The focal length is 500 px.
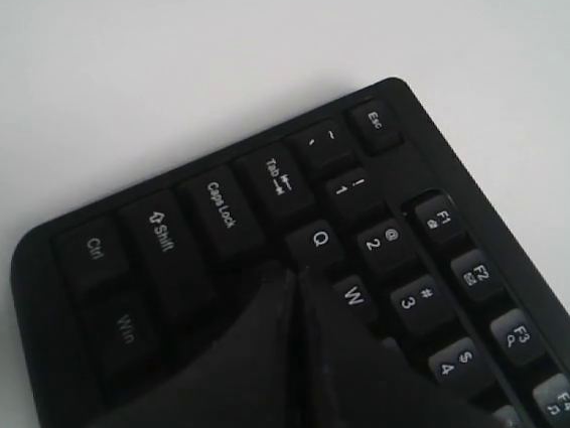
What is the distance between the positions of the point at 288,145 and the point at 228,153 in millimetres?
20

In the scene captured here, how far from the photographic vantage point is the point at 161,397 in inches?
2.49

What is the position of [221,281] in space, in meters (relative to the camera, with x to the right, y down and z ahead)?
(-0.018, 0.019, 0.142)

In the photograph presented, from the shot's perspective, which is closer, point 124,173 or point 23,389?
point 23,389

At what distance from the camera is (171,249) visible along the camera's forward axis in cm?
14.4

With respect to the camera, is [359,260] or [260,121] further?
[260,121]

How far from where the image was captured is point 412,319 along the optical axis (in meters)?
0.139

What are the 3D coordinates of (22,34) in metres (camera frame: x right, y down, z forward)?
(-0.099, -0.068, 0.188)

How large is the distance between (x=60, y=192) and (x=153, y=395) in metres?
0.122

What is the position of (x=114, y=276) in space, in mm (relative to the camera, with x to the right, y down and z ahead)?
(-48, 17, 141)

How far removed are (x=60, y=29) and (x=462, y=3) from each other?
6.41 inches

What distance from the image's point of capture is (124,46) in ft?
0.620

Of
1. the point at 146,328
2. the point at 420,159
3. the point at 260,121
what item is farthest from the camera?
the point at 260,121

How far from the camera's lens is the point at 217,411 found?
5.9 cm

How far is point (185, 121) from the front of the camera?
18.0 cm

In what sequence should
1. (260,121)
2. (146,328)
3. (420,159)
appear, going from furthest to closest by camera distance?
(260,121) → (420,159) → (146,328)

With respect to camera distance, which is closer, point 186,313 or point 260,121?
point 186,313

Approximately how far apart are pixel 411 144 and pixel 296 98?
5.0 centimetres

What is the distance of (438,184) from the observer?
0.156 m

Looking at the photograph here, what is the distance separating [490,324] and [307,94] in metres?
0.102

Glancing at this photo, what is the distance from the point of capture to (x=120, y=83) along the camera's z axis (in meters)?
0.183

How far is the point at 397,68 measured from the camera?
194mm

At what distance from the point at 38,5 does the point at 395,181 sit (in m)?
0.153
